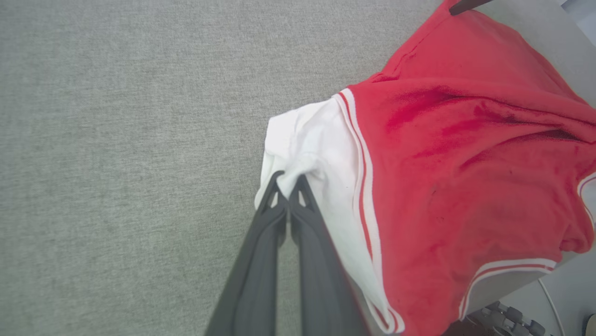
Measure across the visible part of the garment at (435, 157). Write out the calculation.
Real span: about 21.3 cm
Opposite edges: (378, 72), (512, 271)
Apparent span = sqrt((512 - 378)^2 + (271 - 72)^2) = 240 px
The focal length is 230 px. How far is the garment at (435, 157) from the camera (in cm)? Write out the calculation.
Distance = focal length * real span / apparent span = 230 * 21.3 / 240 = 20.4 cm
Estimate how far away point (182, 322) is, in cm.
13.1
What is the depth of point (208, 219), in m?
0.147
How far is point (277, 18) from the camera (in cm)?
20.8
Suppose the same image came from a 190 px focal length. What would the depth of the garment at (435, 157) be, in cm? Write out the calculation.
Distance = focal length * real span / apparent span = 190 * 21.3 / 240 = 16.9 cm
